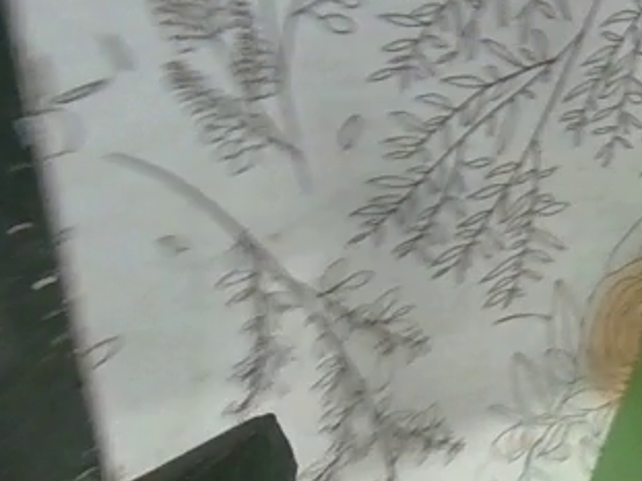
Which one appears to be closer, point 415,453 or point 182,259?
point 182,259

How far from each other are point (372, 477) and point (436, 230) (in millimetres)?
53

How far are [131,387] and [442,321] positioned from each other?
0.183 ft

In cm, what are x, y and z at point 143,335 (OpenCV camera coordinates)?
(-2.8, 1.6, 15.7)

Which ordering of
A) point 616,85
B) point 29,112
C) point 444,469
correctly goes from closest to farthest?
1. point 29,112
2. point 616,85
3. point 444,469

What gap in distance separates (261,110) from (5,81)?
0.035 meters

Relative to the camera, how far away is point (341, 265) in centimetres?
16.2

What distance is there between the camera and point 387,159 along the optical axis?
0.157 meters

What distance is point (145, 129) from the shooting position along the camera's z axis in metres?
0.146

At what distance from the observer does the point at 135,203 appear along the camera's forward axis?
15.0 centimetres

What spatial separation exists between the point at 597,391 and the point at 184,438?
0.086m

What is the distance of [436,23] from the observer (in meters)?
0.151

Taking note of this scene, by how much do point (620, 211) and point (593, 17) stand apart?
39 mm

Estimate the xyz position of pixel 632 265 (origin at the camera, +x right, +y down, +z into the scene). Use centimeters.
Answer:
(6.4, 0.5, 17.7)

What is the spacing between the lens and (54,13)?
13.8 centimetres

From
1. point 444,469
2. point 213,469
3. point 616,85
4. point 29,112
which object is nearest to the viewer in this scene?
point 213,469

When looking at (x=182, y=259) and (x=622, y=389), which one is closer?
(x=182, y=259)

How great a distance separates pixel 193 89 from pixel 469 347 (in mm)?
70

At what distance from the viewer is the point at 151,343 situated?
0.519ft

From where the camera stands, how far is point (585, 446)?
0.628 feet

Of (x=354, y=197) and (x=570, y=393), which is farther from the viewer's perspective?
(x=570, y=393)

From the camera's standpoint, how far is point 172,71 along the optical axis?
0.473 feet

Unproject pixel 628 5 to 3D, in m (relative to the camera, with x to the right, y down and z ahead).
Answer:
(0.055, -0.043, 0.158)
